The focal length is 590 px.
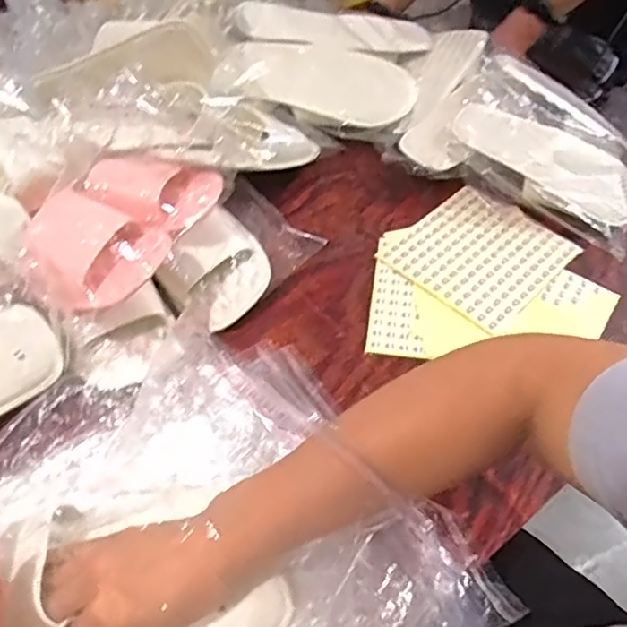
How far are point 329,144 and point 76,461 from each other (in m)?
0.477

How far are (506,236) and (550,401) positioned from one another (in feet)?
1.243

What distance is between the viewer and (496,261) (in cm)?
65.0

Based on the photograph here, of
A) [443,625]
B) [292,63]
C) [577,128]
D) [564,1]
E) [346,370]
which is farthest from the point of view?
[564,1]

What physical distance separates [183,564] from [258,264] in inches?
12.38

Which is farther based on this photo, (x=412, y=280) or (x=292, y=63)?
(x=292, y=63)

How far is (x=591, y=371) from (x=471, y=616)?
0.707ft

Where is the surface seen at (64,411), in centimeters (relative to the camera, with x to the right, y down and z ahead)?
(-22.4, 8.8, 52.9)

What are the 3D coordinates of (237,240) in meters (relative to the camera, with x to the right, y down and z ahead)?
(-0.078, -0.075, 0.604)

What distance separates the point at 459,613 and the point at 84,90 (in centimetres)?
64.7

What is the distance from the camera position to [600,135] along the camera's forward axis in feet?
2.376

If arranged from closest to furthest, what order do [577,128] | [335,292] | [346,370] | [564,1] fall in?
[346,370] < [335,292] < [577,128] < [564,1]

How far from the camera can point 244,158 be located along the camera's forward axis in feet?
2.021

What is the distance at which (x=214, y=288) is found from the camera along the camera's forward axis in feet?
2.016

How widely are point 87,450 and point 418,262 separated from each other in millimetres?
383

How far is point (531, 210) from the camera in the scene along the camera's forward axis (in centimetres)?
68.2

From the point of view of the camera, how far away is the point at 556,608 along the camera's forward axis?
1.912 ft

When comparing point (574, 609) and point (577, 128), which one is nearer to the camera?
point (574, 609)

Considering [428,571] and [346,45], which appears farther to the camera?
[346,45]

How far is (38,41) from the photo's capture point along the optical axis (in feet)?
2.786

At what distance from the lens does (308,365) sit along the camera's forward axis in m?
0.561

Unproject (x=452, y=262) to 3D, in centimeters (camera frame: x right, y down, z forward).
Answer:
(15.4, -5.6, 65.2)

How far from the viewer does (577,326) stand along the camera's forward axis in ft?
1.967
